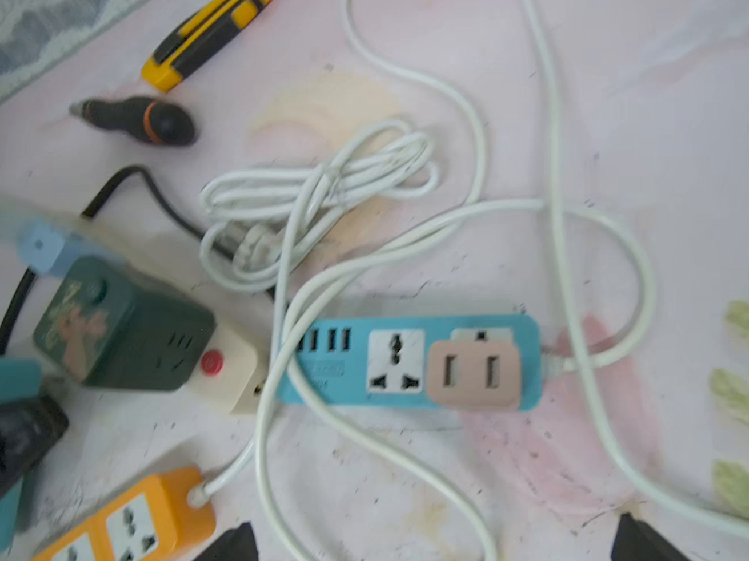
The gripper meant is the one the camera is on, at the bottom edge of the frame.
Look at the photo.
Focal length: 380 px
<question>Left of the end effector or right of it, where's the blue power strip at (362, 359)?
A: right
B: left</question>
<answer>B</answer>
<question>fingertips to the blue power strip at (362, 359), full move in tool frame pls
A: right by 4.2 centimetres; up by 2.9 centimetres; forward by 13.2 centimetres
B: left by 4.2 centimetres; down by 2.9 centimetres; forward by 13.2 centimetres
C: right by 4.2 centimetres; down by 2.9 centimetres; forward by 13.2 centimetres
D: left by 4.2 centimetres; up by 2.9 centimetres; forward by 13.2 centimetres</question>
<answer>B</answer>
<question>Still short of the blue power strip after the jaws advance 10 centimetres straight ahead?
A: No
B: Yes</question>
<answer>B</answer>
